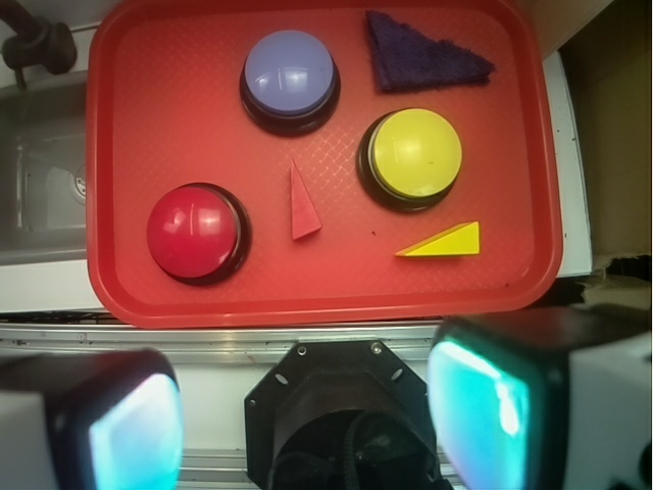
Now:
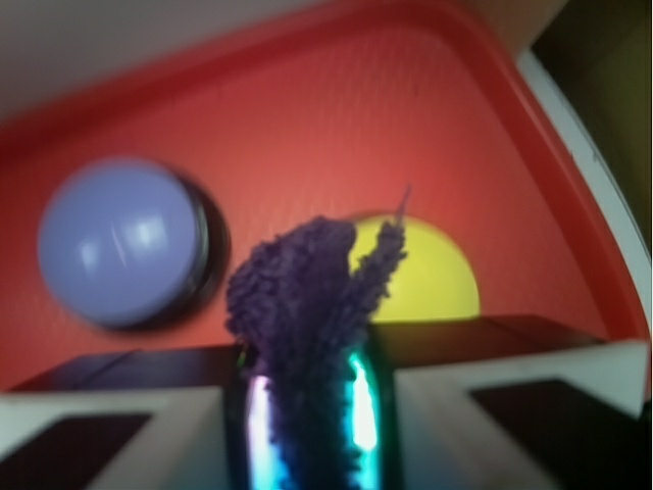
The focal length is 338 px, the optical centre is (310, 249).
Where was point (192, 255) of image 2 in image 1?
[323, 90]
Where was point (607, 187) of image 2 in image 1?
[573, 159]
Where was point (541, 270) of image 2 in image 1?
[505, 182]
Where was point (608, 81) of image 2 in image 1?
[601, 93]
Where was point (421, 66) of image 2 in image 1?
[485, 41]
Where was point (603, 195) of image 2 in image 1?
[567, 162]
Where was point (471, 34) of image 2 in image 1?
[523, 32]
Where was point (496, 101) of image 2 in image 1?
[521, 78]
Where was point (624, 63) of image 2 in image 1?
[614, 84]
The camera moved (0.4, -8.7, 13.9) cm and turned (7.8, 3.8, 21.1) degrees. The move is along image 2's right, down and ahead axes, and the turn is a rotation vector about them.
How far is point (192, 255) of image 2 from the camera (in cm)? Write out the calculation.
In image 1: (323, 90)
Lens distortion: small
Corrected for the turn = (323, 90) rotated by (-7.8, -3.8, -21.1) degrees = (254, 151)
Parallax in y = 151 - 255 = -104 px
Pixels from centre = 151 - 249 = -98 px
Depth = (focal length * move down - pixels from centre * move ahead) / parallax = (338 * (-8.7) - (-98) * 13.9) / (-104) = (-2940.6 - (-1362.2)) / (-104) = -1578.4 / (-104) = 15.2 cm
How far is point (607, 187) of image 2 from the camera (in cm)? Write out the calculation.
In image 1: (573, 159)
Lens distortion: too large to triangulate
Depth ~ 20.0 cm
